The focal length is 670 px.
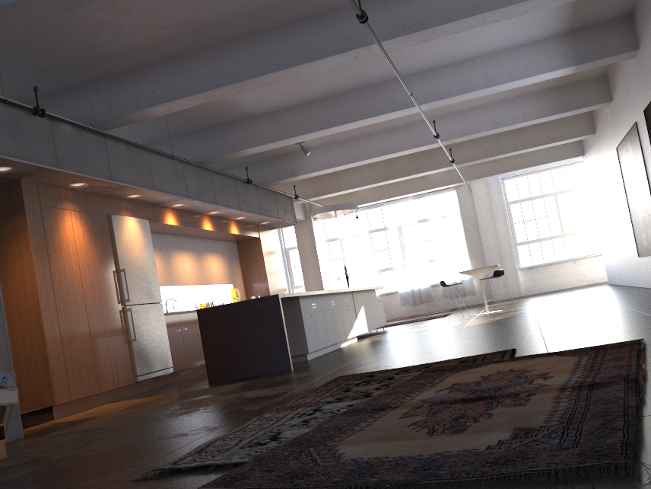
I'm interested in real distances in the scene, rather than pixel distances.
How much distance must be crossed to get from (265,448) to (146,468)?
68 centimetres

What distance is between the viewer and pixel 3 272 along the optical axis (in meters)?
7.71

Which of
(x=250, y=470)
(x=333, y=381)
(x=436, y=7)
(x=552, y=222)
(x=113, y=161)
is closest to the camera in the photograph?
(x=250, y=470)

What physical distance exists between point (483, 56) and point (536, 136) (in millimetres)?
5867

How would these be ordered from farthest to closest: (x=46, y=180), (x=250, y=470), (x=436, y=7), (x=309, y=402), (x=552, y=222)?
(x=552, y=222) > (x=46, y=180) > (x=436, y=7) > (x=309, y=402) > (x=250, y=470)

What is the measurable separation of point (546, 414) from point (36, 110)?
6333 millimetres

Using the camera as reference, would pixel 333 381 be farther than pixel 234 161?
No

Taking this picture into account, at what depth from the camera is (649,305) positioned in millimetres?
8070

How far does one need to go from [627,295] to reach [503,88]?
4098 mm

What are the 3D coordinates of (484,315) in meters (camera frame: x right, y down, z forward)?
(3.11, 1.39, 13.06)

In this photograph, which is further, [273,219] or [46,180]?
[273,219]

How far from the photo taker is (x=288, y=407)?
4.71m

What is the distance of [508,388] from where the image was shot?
379cm

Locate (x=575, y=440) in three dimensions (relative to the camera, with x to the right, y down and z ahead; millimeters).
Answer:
(900, 705, 2376)

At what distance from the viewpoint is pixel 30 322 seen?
7.58 metres

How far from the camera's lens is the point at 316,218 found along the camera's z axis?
14.7 metres

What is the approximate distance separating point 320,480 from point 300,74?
6.33 meters

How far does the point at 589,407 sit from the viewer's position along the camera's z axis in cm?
287

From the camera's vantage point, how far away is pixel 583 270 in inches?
802

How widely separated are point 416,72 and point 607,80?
427cm

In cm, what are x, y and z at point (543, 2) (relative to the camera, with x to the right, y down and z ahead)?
(233, -258, 726)

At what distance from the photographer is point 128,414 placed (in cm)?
654
